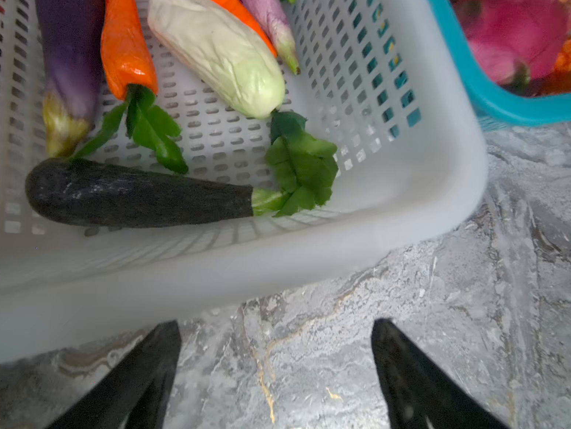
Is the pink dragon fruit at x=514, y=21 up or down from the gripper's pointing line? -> up
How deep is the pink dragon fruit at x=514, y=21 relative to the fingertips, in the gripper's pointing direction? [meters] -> 0.122 m
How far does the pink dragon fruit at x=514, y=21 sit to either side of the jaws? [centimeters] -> 15.4 cm to the right
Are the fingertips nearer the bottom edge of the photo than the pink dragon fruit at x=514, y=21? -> yes
